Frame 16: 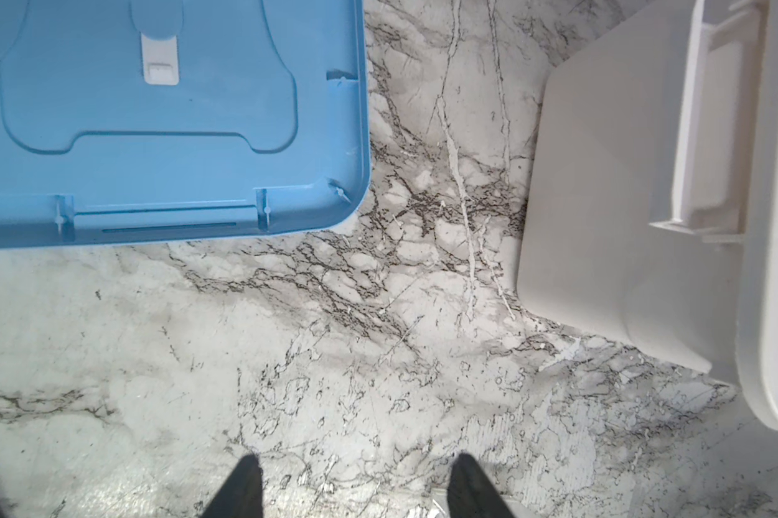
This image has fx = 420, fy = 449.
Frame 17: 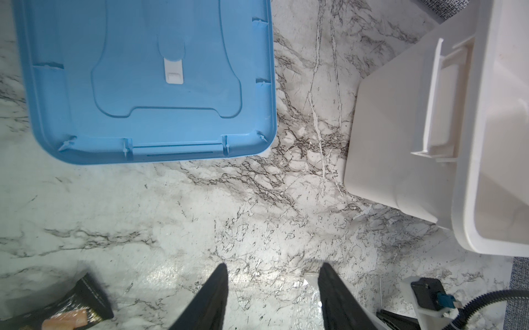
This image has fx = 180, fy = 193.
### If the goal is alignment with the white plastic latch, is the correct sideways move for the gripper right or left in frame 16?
left

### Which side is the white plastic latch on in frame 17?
left

